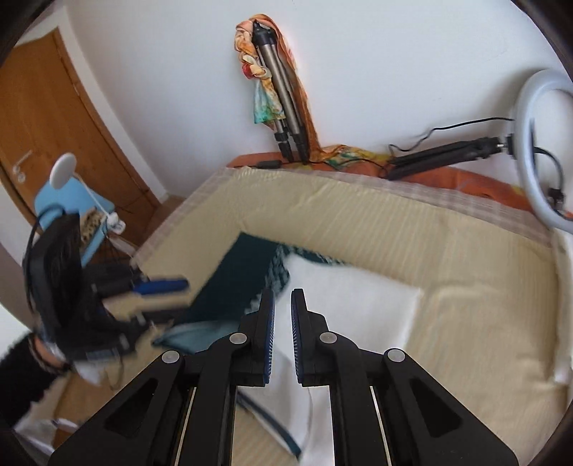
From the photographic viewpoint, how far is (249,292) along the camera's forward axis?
0.223m

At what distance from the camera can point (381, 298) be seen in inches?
6.53

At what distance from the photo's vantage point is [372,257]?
208 millimetres

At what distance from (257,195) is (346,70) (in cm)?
27.4

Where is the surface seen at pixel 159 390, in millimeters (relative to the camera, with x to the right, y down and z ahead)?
(-36, 45, 46)

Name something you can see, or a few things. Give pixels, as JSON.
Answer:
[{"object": "wooden door", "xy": [53, 118]}]

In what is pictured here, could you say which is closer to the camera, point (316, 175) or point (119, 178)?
point (316, 175)

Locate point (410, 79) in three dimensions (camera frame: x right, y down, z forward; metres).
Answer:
(0.194, -0.237, 0.223)

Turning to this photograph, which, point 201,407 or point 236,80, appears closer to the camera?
point 201,407

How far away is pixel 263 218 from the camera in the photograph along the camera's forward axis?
0.326 meters

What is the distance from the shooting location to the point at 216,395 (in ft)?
0.159

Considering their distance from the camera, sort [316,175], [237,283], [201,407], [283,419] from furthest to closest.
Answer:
[316,175] > [237,283] > [283,419] > [201,407]

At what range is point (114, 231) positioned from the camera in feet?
1.960

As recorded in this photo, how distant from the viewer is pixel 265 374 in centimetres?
6.4

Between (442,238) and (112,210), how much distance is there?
84.0 centimetres

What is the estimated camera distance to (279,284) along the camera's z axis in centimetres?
21.5

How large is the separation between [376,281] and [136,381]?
0.609 ft

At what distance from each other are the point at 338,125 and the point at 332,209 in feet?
0.682
